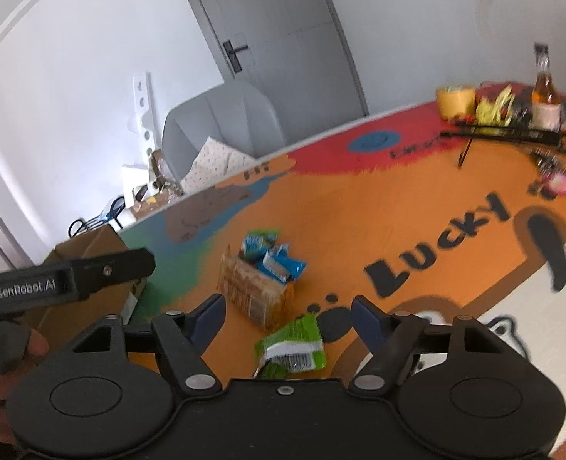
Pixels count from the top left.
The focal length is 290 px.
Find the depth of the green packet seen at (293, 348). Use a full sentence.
The green packet seen at (293, 348) is at a depth of 166 mm.
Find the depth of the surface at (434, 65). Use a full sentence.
The surface at (434, 65) is at a depth of 929 mm.
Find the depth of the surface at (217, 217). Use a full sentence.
The surface at (217, 217) is at a depth of 443 mm.
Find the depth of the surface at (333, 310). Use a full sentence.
The surface at (333, 310) is at a depth of 228 mm.
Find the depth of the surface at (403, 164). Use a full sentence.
The surface at (403, 164) is at a depth of 366 mm.
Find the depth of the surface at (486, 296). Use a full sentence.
The surface at (486, 296) is at a depth of 176 mm.
